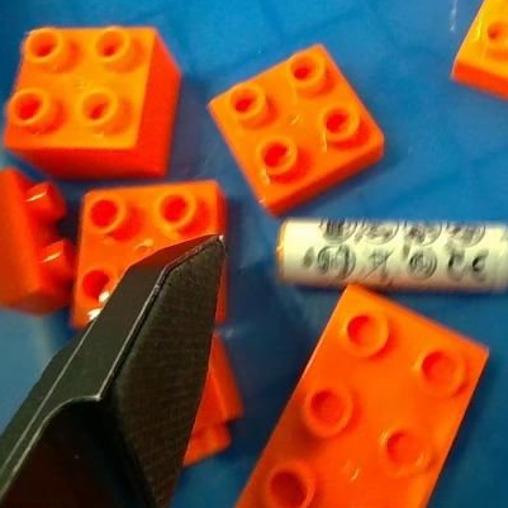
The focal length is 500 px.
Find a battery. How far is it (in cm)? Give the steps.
Position in the image: (432, 256)
Endpoints: (394, 288), (396, 221)
Span in pixels = sqrt((396 - 394)**2 + (288 - 221)**2) = 67 px
Real span ~ 1.5 cm
Depth = focal length * real span / span in pixels = 500 * 1.5 / 67 = 11.2 cm
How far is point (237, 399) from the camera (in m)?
0.103
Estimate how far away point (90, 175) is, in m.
0.125
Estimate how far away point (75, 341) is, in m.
0.065
